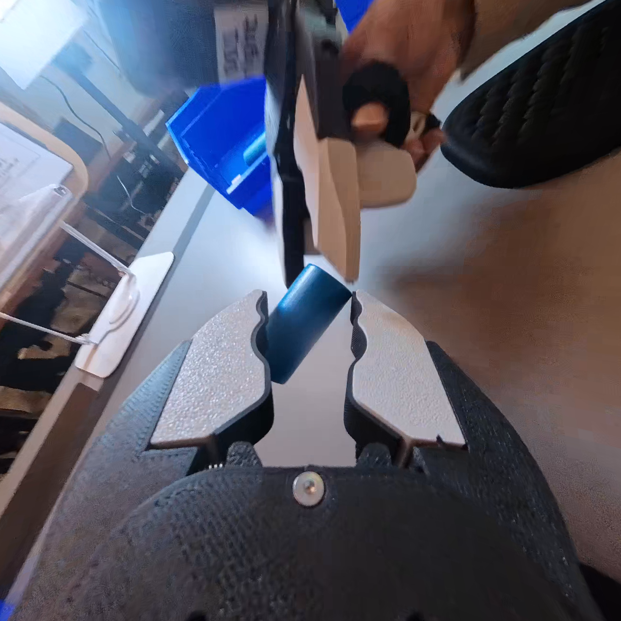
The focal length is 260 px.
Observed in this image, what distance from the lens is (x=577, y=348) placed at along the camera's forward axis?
13.9 cm

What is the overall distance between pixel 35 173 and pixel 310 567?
518 mm

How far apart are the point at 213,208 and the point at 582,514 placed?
53.1 cm

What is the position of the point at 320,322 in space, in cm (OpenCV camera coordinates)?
(0.5, 0.6, 13.2)

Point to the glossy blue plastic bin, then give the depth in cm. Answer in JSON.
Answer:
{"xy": [218, 144], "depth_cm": 52.7}

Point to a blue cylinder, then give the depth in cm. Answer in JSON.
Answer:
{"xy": [303, 322], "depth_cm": 12.9}

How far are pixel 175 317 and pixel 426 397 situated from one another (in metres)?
0.369

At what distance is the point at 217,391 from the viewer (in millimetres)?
73

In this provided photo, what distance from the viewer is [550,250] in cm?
16.6

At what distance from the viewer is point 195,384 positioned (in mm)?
76

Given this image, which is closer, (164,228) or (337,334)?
(337,334)

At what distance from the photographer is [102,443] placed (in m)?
0.060

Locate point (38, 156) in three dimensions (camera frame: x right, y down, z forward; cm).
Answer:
(-36.0, -20.5, 34.5)

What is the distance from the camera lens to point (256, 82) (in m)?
0.496

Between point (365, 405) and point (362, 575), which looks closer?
point (362, 575)

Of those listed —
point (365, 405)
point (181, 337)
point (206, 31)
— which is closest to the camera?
point (365, 405)

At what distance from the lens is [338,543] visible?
0.141 feet

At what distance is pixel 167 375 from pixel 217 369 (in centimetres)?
1.4

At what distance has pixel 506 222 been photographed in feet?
0.618
